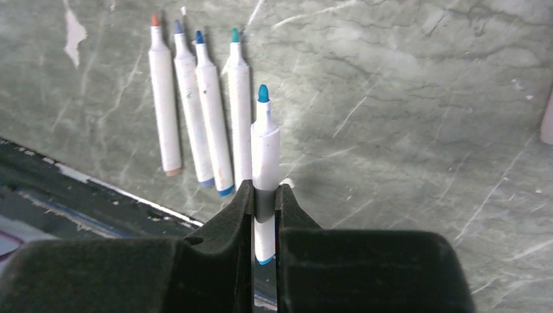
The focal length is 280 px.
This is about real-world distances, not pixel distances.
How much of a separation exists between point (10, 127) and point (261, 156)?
0.917 ft

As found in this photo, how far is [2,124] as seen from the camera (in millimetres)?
260

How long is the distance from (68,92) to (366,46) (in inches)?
8.70

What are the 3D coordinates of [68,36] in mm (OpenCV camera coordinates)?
(-146, -82, 192)

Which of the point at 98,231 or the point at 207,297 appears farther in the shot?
the point at 98,231

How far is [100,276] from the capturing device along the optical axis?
0.031 m

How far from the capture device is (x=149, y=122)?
209 millimetres

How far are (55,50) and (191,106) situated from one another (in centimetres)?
11.5

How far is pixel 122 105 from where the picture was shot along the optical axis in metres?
0.208

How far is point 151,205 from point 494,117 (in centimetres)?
26.0

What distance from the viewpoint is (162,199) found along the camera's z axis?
247 millimetres

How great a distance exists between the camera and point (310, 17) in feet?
0.475

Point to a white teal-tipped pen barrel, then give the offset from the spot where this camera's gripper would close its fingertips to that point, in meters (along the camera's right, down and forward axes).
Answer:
(265,143), offset (-0.001, -0.024, -0.031)

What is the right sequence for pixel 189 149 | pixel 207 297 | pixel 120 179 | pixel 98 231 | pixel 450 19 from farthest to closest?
pixel 98 231
pixel 120 179
pixel 189 149
pixel 450 19
pixel 207 297

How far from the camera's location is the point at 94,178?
0.854ft

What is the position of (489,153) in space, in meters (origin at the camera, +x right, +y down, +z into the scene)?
(0.113, -0.001, 0.152)

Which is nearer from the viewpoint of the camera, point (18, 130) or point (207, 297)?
point (207, 297)

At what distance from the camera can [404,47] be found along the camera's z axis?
13.9 centimetres
